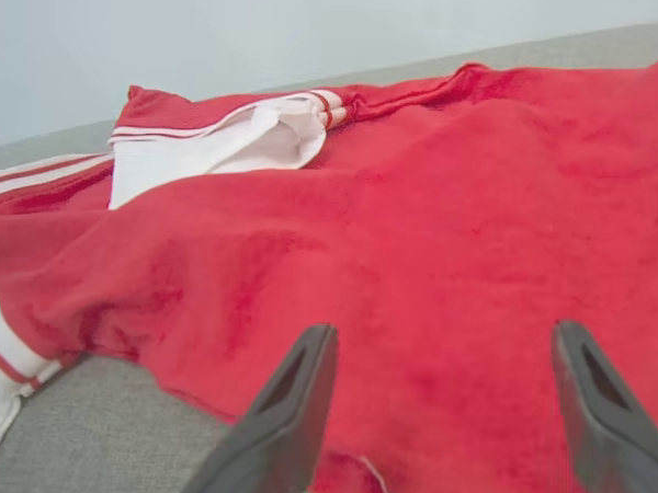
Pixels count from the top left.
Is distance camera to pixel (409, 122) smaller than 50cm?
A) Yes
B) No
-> A) Yes
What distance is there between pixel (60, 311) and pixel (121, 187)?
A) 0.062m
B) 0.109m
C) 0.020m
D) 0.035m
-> B) 0.109m
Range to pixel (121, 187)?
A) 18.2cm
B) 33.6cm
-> B) 33.6cm
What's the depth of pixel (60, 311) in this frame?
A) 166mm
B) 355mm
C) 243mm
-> C) 243mm
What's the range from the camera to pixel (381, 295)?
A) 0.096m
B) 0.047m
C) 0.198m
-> C) 0.198m
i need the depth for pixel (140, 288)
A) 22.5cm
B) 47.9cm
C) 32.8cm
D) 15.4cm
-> A) 22.5cm
